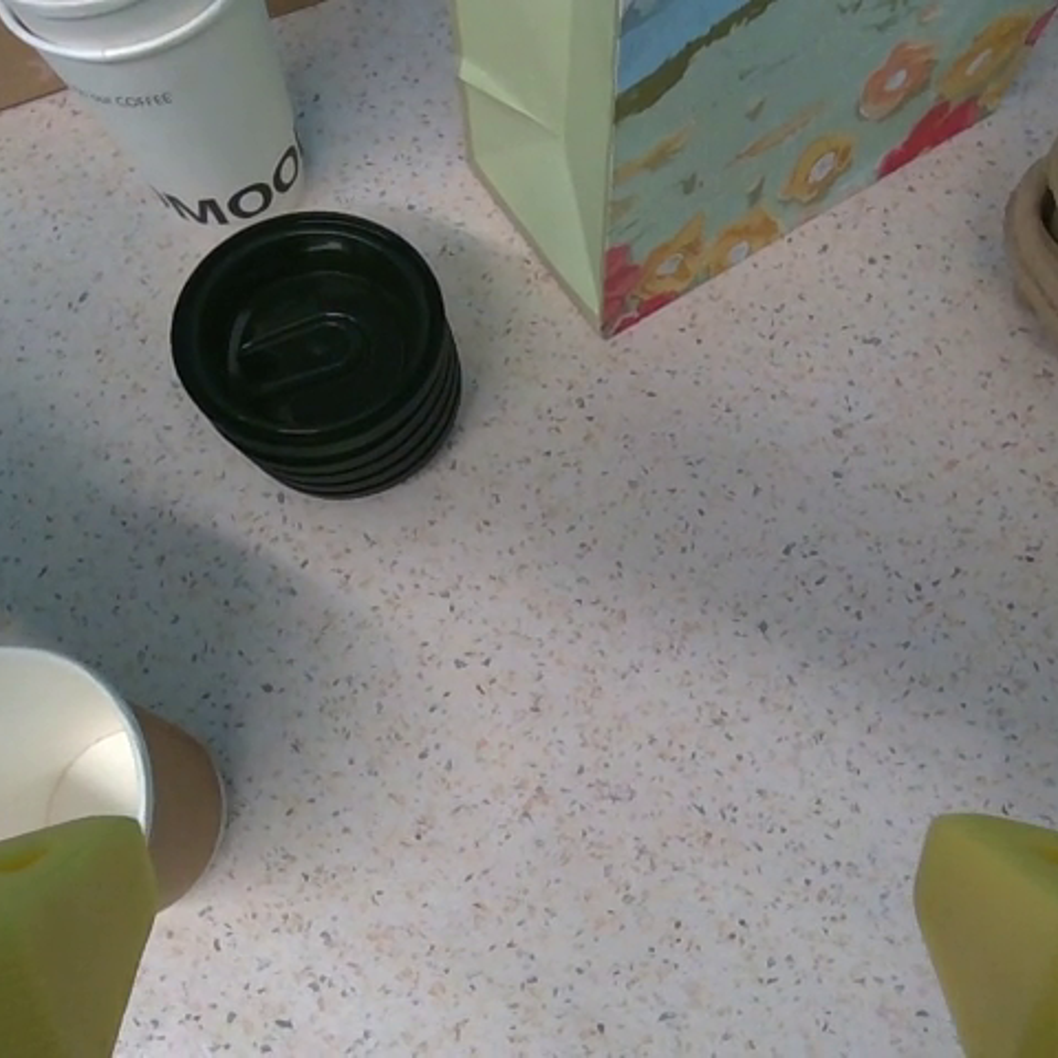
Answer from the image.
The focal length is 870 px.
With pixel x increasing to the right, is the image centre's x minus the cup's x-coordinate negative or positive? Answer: positive
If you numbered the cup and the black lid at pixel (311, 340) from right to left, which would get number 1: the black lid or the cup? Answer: the black lid
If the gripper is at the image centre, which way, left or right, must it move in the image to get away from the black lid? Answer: right
